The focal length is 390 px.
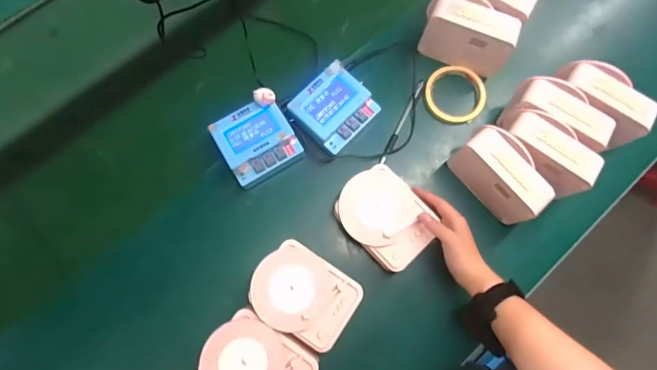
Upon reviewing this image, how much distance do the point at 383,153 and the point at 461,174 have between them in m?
0.118

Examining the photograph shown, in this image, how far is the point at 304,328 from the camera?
0.502 meters

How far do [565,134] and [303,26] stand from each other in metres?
0.431

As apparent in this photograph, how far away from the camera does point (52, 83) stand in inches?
27.92

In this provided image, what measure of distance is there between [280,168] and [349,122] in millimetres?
118

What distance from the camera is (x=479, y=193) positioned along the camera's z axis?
562mm

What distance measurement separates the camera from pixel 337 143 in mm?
566

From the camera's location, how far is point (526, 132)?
0.502 metres

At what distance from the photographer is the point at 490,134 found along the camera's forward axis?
502 millimetres

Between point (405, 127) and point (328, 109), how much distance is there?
0.409ft

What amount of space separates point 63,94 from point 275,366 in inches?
23.78

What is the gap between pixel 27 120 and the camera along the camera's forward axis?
70.5 centimetres

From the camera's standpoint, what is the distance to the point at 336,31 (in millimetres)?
649

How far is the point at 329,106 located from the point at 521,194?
0.281 metres

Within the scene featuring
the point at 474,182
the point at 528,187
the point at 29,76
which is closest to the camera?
the point at 528,187

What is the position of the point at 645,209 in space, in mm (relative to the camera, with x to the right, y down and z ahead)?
(1132, 88, 1367)

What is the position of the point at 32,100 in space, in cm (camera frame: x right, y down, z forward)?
(-51.4, -14.8, 70.2)

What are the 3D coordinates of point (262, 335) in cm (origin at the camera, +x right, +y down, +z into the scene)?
(-8.1, 18.8, 50.0)

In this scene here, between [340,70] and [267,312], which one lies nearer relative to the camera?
[267,312]

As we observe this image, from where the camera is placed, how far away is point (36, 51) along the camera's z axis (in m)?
0.677

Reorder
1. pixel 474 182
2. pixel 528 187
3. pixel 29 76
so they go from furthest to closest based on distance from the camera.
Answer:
pixel 29 76
pixel 474 182
pixel 528 187

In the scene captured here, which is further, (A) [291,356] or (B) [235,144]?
(B) [235,144]

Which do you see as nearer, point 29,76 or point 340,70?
point 340,70
